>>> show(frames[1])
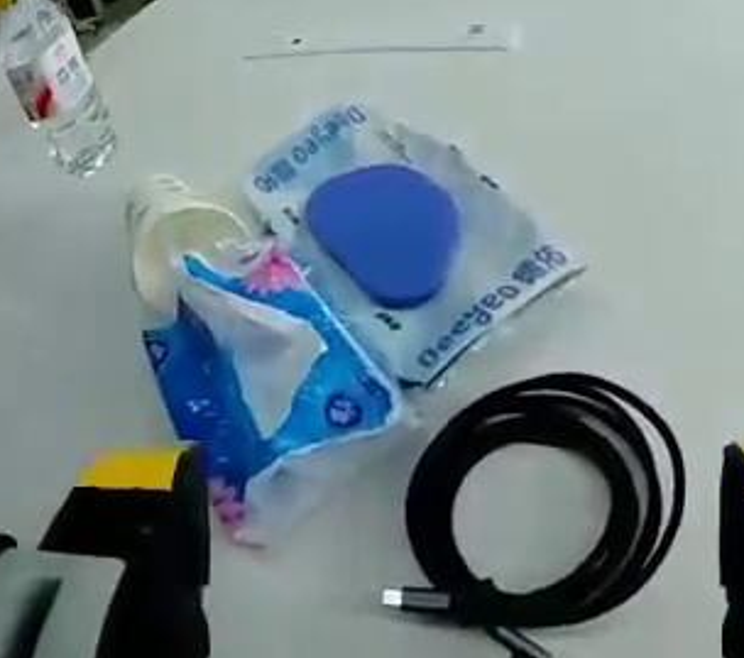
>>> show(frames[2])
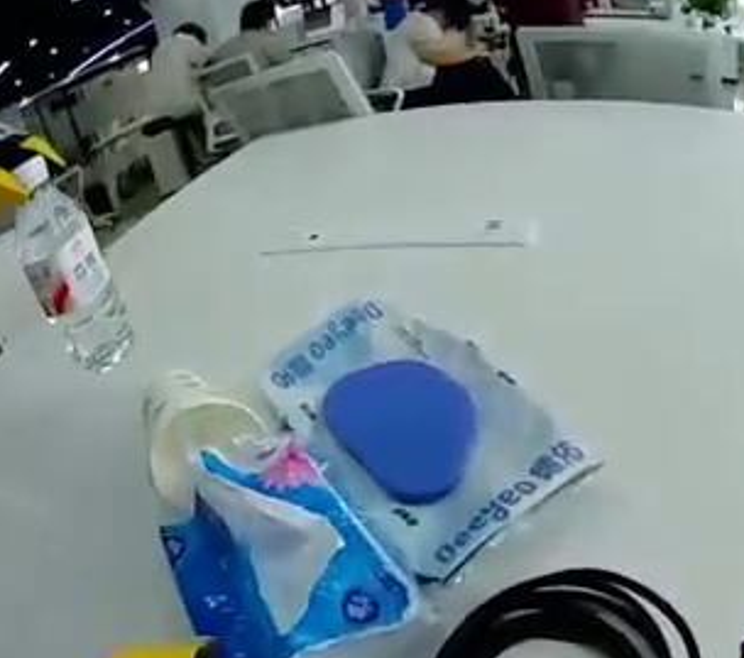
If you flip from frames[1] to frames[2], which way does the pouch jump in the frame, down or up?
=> down
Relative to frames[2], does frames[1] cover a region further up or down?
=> down
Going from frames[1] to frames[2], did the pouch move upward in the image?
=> no
